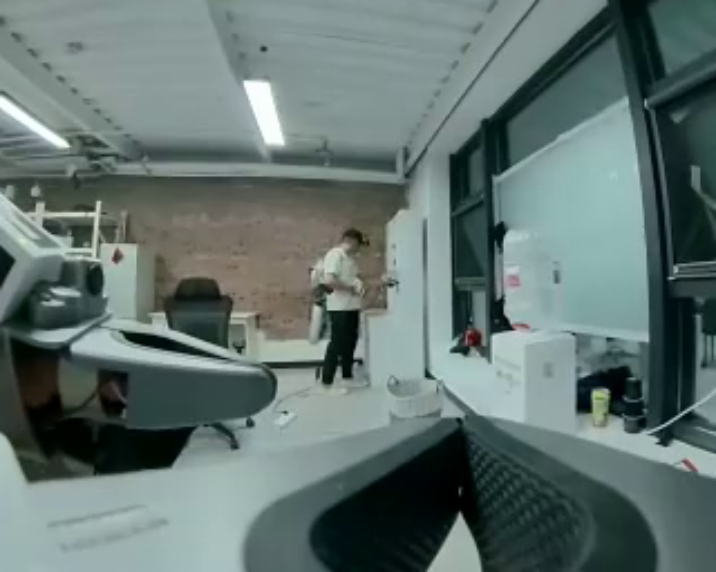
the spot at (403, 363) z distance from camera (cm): 363
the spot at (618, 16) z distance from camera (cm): 101
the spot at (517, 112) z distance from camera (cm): 234
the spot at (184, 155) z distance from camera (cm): 445
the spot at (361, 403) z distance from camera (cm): 305
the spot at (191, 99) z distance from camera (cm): 321
